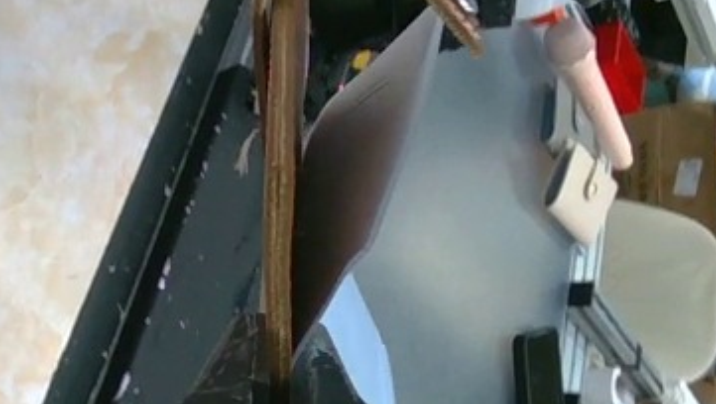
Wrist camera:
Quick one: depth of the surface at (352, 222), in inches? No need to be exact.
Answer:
Approximately 5 inches.
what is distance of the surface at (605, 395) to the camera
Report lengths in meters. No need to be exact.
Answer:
Estimated at 0.92 meters.
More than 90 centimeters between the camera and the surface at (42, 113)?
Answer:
nope
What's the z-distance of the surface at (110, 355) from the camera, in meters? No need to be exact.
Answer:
0.42 meters from the camera.
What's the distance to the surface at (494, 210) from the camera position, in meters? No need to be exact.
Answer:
Estimated at 0.79 meters.
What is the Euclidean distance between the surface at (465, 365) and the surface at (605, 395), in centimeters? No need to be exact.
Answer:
Somewhere around 28 centimeters.
